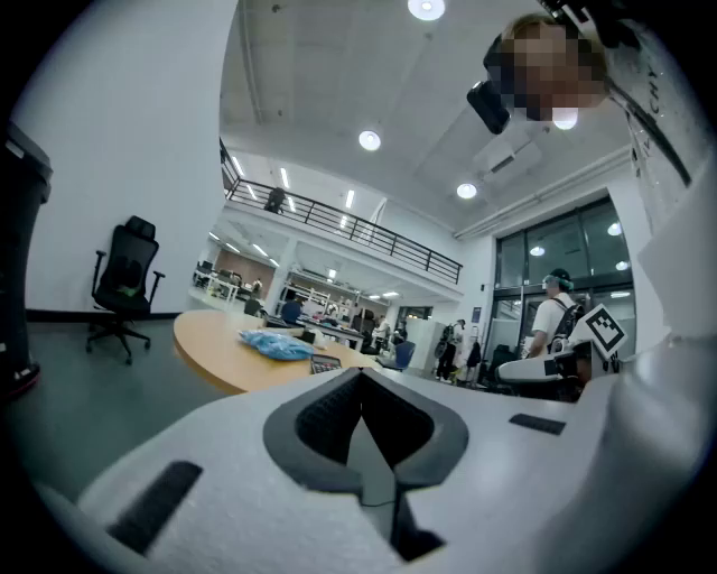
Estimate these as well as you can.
Q: need distance the spot at <410, 140> to the spot at <396, 151>
Use cm. Number only.
A: 60
Q: need distance the spot at <282, 166> to the spot at <400, 359>
Use cm. Number only.
A: 794
Q: need distance the spot at <240, 213> to the spot at <462, 251>
Use cm. Number only.
A: 757
Q: If I'm looking through this camera, how far away is the spot at <282, 166>? Use cm. Number only.
A: 581
Q: what depth is the spot at <400, 359> at
Use cm. Number only.
A: 251
Q: Please report the distance between the lens and the spot at <410, 140>. Use cm. Number only.
A: 384
